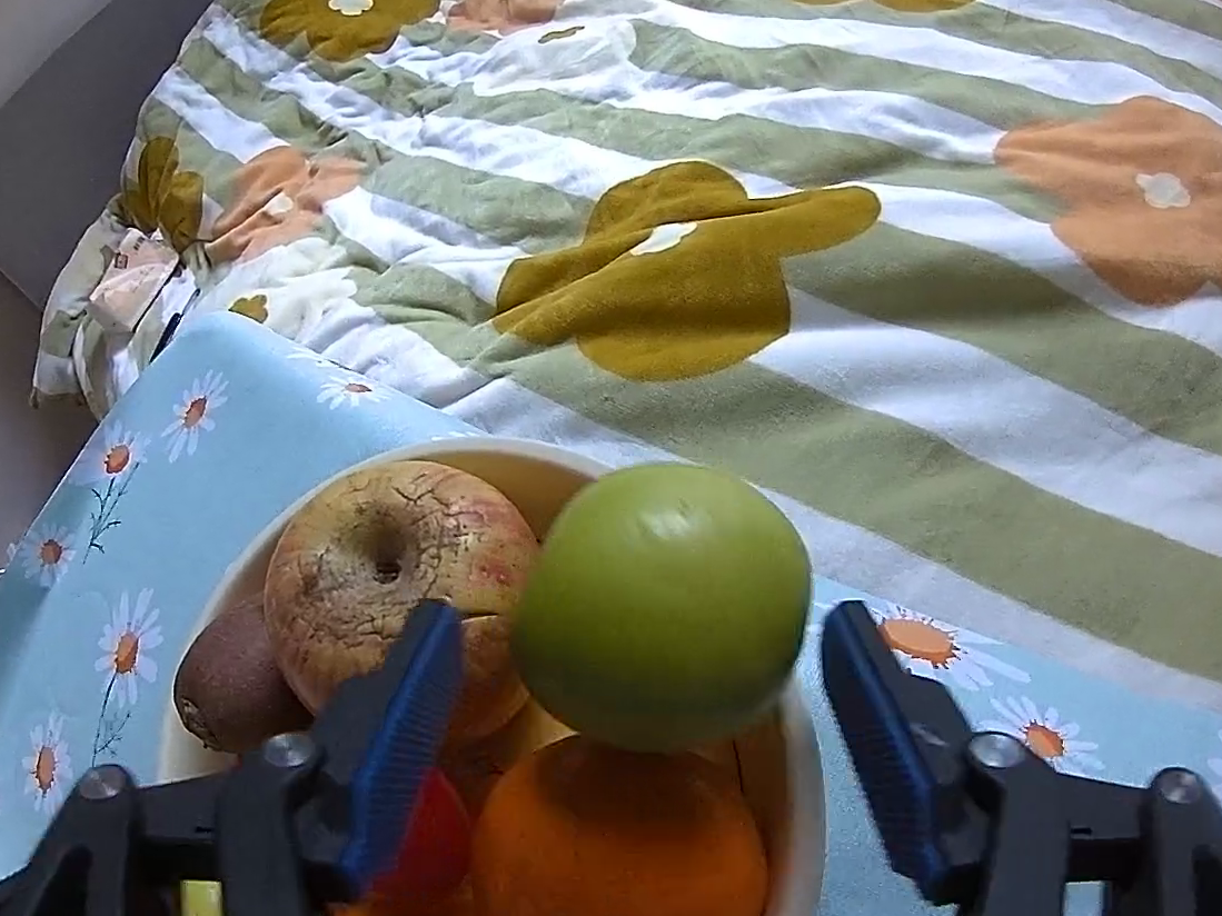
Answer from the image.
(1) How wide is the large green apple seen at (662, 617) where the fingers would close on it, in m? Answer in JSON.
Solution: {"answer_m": 0.046}
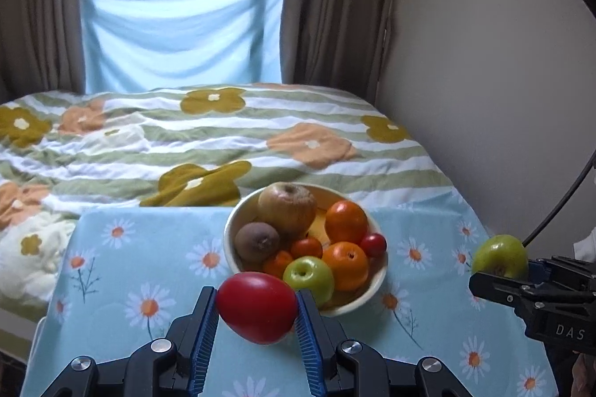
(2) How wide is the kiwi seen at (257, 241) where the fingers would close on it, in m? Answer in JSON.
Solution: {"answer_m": 0.048}
